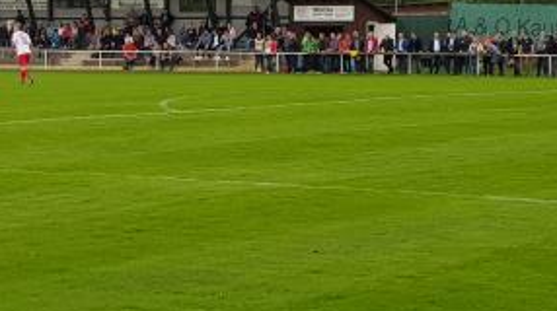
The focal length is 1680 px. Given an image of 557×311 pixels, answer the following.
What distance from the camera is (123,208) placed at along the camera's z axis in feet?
48.8

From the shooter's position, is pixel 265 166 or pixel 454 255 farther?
pixel 265 166

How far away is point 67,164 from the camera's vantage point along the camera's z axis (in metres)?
19.1

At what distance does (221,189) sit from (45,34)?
202 ft

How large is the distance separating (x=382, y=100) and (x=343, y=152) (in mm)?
14766

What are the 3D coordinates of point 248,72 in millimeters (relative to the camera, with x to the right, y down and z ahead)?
(-1147, -3153, 64101)

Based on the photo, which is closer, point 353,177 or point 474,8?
point 353,177

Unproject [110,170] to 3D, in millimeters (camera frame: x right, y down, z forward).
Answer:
(-1853, 163, 18473)

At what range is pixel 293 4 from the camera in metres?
69.7

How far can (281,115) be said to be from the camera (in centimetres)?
2890

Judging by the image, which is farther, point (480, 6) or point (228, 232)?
point (480, 6)

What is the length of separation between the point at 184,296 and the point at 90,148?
11164 millimetres

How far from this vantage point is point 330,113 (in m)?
29.7

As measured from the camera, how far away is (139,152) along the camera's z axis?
2081cm

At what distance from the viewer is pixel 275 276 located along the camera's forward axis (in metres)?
11.1

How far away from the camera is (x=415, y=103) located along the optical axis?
33.5 metres

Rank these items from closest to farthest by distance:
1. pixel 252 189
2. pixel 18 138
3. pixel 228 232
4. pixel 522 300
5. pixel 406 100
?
1. pixel 522 300
2. pixel 228 232
3. pixel 252 189
4. pixel 18 138
5. pixel 406 100

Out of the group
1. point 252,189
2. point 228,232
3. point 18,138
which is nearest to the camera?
point 228,232

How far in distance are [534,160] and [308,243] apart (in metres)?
7.86

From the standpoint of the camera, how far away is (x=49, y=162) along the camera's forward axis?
63.4 ft

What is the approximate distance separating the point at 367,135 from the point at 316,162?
464cm

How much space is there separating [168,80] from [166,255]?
3955 cm

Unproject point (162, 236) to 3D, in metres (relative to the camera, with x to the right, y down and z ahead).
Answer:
(-0.90, 0.63, 13.11)
